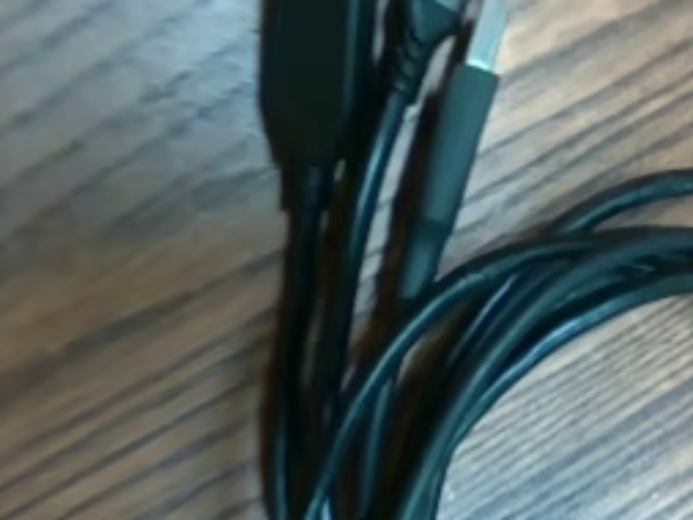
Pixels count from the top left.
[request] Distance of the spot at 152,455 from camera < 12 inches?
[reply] yes
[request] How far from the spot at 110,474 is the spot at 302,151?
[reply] About 2.4 inches, straight-line.
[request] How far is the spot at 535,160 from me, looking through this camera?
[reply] Its depth is about 6.0 inches.
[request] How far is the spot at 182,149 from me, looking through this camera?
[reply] Looks like 5.7 inches.
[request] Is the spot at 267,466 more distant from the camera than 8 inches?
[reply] no
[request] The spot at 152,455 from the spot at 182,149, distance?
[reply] About 2.0 inches, straight-line.
